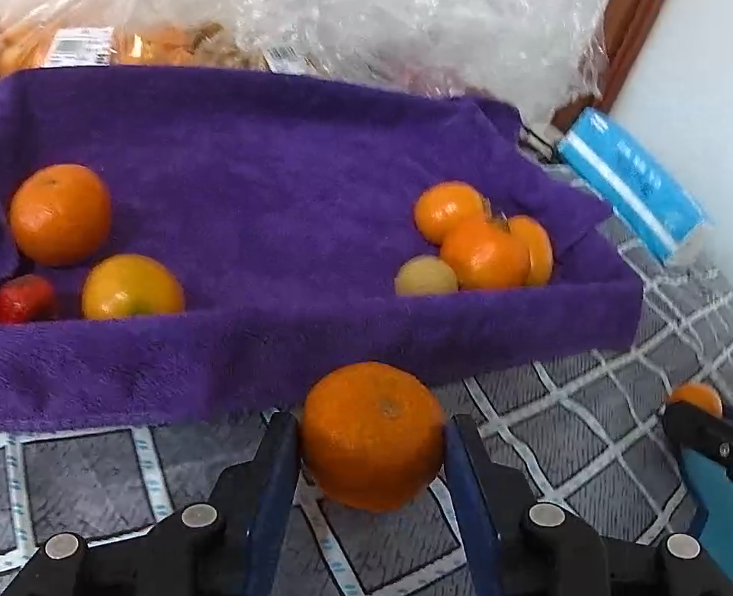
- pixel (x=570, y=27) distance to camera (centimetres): 42.7
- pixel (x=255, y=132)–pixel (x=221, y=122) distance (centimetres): 2.2
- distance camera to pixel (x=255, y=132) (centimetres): 27.1
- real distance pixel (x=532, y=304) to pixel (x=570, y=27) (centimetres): 42.6
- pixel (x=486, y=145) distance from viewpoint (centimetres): 31.9
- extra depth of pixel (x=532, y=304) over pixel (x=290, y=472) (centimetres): 8.2
